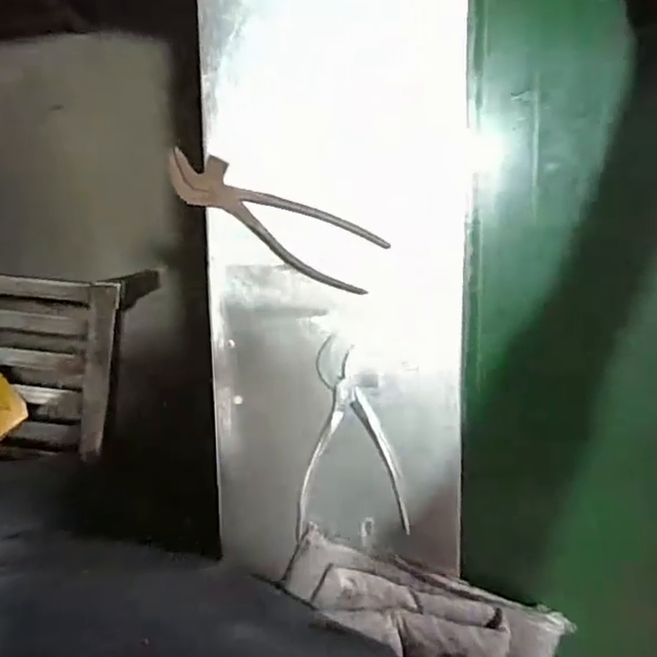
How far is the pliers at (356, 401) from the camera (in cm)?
58.8
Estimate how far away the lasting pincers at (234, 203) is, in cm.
56.0
